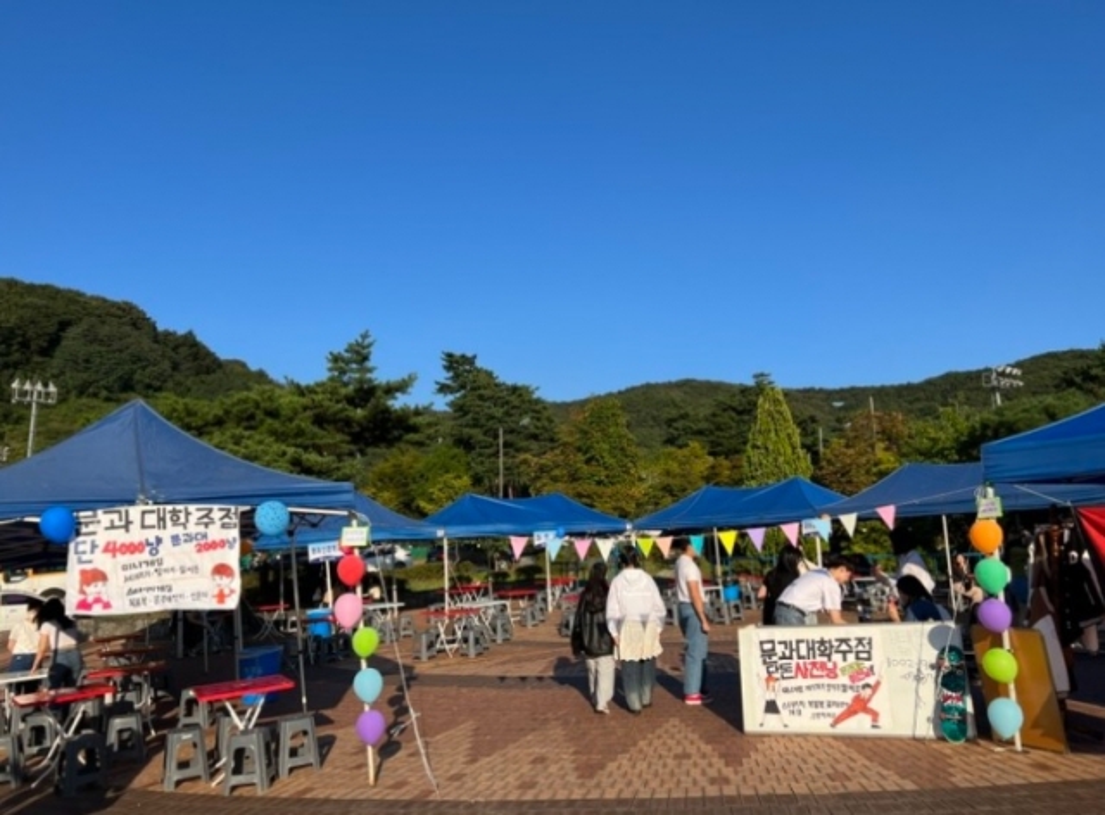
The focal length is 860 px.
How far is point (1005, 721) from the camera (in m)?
6.289
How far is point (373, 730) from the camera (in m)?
6.312
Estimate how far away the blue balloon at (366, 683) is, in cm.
627.7
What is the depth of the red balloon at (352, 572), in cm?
688.7
